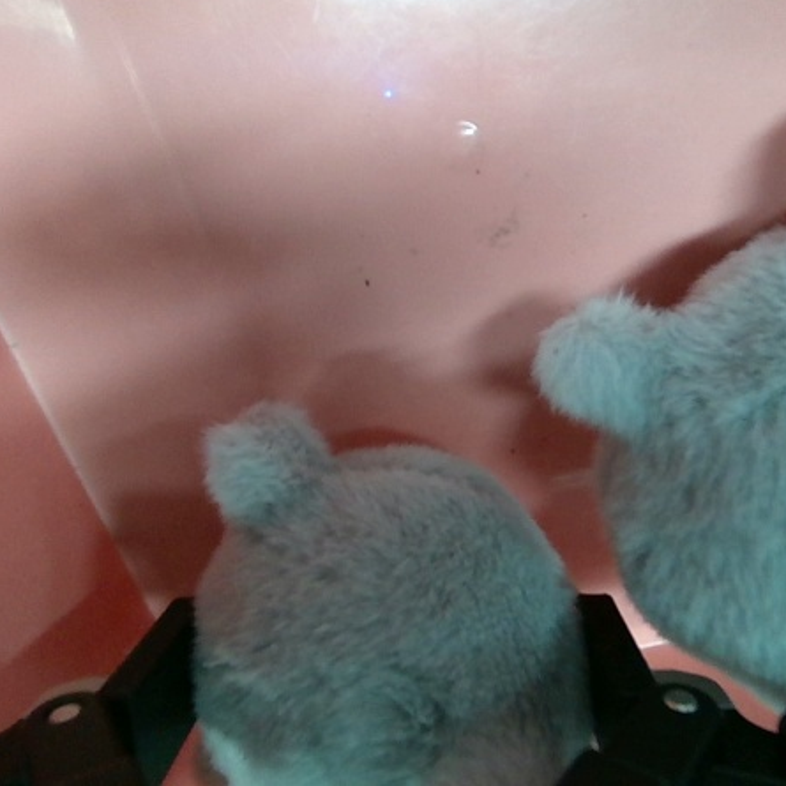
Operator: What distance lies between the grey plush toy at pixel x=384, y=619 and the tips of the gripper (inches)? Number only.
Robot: 2.0
